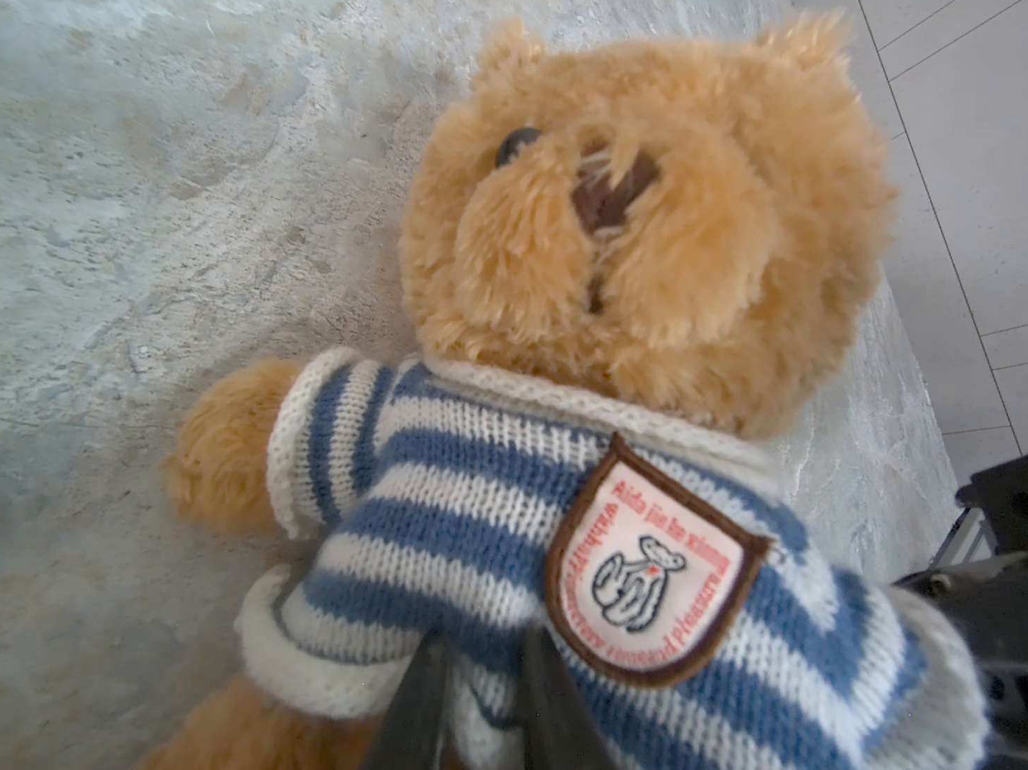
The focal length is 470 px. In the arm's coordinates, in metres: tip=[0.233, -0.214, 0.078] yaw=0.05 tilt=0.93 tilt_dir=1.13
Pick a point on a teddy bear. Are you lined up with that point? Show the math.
Teddy bear: at (649, 214)
Spot straight below the gripper: (479, 655)
Error right in the picture ≈ 0.009 m
Error up in the picture ≈ 0.073 m
Picture right, in the arm's axes = (cos(yaw), sin(yaw)) = (cos(0.05), sin(0.05)) = (0.999, 0.050)
Picture up, in the arm's axes = (-sin(yaw), cos(yaw)) = (-0.050, 0.999)
Move = error right × picture right + error up × picture up = 0.009 × (0.999, 0.050) + 0.073 × (-0.050, 0.999) = (0.005, 0.073) m
New position = tip + move = (0.233, -0.214) + (0.005, 0.073) = (0.238, -0.141) m
Length of the move = √(0.005² + 0.073²) = 0.073 m
Lined up (within 0.02 m)? 0.073 ≥ 0.02, so no
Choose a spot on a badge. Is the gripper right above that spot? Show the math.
Badge: at (653, 567)
Spot straight below the gripper: (479, 655)
Error right in the picture ≈ 0.017 m
Error up in the picture ≈ 0.016 m
Picture right, in the arm's axes = (cos(yaw), sin(yaw)) = (cos(0.05), sin(0.05)) = (0.999, 0.050)
Picture up, in the arm's axes = (-sin(yaw), cos(yaw)) = (-0.050, 0.999)
Move = error right × picture right + error up × picture up = 0.017 × (0.999, 0.050) + 0.016 × (-0.050, 0.999) = (0.016, 0.017) m
New position = tip + move = (0.233, -0.214) + (0.016, 0.017) = (0.249, -0.197) m
Length of the move = √(0.016² + 0.017²) = 0.023 m
Lined up (within 0.02 m)? 0.023 ≥ 0.02, so no
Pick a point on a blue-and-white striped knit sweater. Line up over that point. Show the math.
Blue-and-white striped knit sweater: at (439, 459)
Spot straight below the gripper: (479, 655)
Error right in the picture ≈ -0.012 m
Error up in the picture ≈ 0.035 m
Picture right, in the arm's axes = (cos(yaw), sin(yaw)) = (cos(0.05), sin(0.05)) = (0.999, 0.050)
Picture up, in the arm's axes = (-sin(yaw), cos(yaw)) = (-0.050, 0.999)
Move = error right × picture right + error up × picture up = -0.012 × (0.999, 0.050) + 0.035 × (-0.050, 0.999) = (-0.014, 0.034) m
New position = tip + move = (0.233, -0.214) + (-0.014, 0.034) = (0.219, -0.180) m
Length of the move = √((-0.014)² + 0.034²) = 0.037 m
Lined up before moving (within 0.02 m)? 0.037 ≥ 0.02, so no
